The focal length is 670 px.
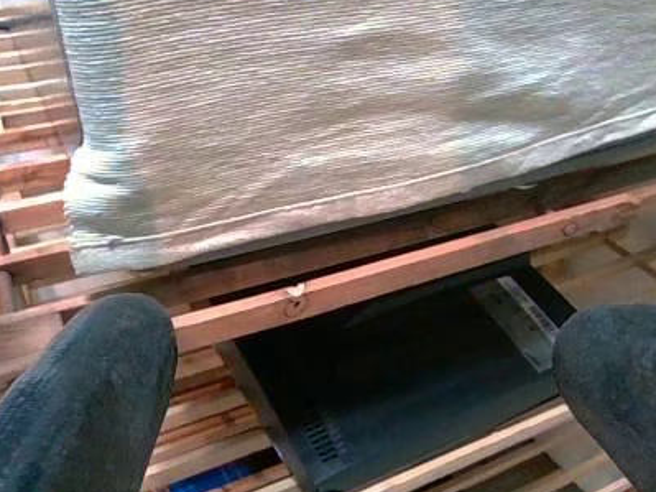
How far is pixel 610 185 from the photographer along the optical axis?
15.05 inches

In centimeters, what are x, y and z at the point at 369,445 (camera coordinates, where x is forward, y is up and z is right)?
(41.4, -12.7, 2.6)

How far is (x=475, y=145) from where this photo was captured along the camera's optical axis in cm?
30.8

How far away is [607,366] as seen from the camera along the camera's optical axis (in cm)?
9.1

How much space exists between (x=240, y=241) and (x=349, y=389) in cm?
19.8

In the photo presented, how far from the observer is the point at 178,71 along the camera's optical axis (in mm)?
233

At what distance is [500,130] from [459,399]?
0.21m

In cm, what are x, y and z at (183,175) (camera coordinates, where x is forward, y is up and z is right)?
(25.3, 2.6, -5.5)

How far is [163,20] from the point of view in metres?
0.22

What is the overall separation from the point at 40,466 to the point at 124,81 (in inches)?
7.50

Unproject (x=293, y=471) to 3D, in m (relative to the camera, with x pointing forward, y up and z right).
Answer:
(0.415, -0.144, -0.023)

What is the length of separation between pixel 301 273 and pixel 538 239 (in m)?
0.13

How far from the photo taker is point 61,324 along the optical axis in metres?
0.26

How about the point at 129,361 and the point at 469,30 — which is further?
the point at 469,30

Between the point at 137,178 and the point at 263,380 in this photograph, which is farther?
the point at 263,380

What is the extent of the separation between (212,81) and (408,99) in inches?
3.30

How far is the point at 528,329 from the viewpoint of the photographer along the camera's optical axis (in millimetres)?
496

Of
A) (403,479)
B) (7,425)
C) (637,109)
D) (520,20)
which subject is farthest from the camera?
(403,479)

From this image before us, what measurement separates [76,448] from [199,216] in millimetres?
203

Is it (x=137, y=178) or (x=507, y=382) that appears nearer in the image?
(x=137, y=178)

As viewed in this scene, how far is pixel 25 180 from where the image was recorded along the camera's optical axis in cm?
37.6

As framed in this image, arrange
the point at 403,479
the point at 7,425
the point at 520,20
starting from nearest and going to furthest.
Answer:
the point at 7,425 < the point at 520,20 < the point at 403,479

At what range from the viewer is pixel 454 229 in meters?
0.35
